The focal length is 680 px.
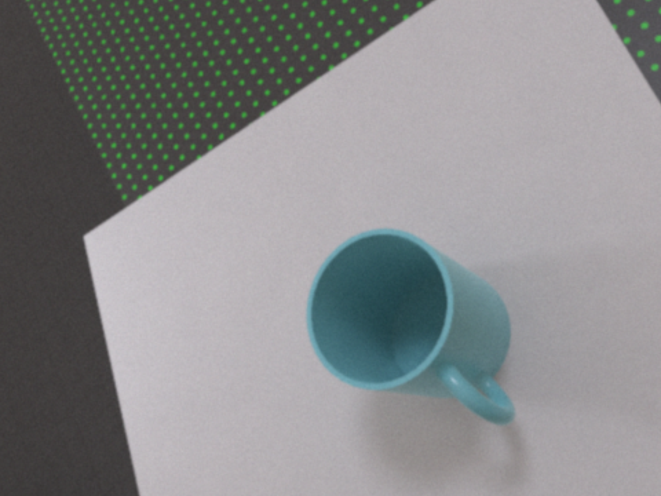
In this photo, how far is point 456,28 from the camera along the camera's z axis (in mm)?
484

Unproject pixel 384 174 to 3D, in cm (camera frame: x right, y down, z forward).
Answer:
(3.9, -5.2, 48.5)

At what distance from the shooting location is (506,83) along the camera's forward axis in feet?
1.490

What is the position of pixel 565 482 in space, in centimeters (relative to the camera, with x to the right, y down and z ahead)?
(13.5, 13.5, 37.6)

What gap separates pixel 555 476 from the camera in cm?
38.0

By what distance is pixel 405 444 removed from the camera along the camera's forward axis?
0.429 m

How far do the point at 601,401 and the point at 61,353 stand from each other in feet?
5.274

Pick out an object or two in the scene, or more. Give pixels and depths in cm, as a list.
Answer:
- mug (402, 318): 44.7 cm

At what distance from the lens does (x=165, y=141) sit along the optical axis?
603 millimetres

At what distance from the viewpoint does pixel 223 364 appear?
0.516 meters

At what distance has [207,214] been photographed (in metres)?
0.559

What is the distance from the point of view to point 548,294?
406 mm
